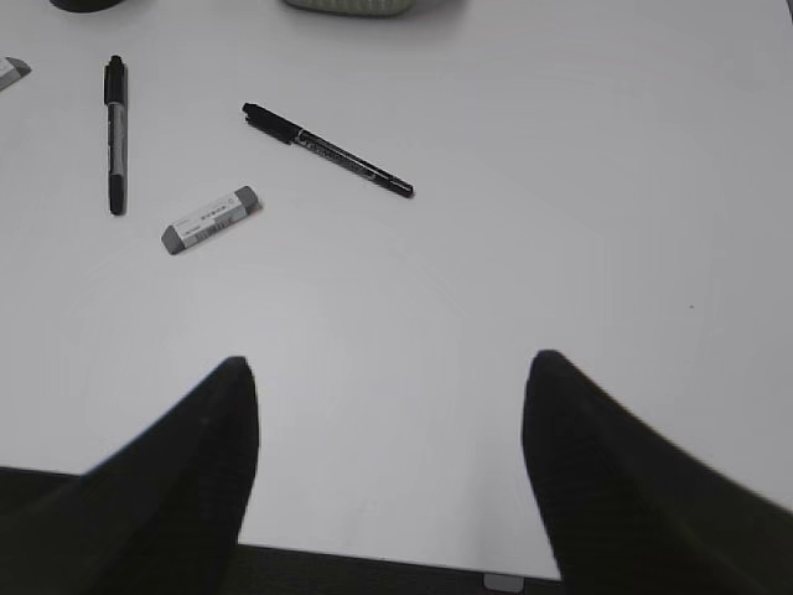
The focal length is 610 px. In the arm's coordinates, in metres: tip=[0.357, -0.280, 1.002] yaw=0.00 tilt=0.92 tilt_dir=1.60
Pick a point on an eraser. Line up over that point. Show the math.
Eraser: pixel (212, 220)
Going straight down, the gripper lands at: (404, 526)
Offset right in the image: about -0.117 m
Offset up in the image: about 0.181 m
Image right, in the arm's axes = (cos(yaw), sin(yaw)) = (cos(0.00), sin(0.00)) = (1.000, 0.000)
Image up, in the arm's axes = (-sin(yaw), cos(yaw)) = (0.000, 1.000)
Move = offset right * image right + offset up * image up = -0.117 * (1.000, 0.000) + 0.181 * (0.000, 1.000) = (-0.117, 0.181) m
Goal = tip + move = (0.357, -0.280) + (-0.117, 0.181) = (0.240, -0.099) m
Length of the move = sqrt((-0.117)^2 + 0.181^2) = 0.216 m
Lined up before moving (within 0.02 m)? 0.216 >= 0.02, so no
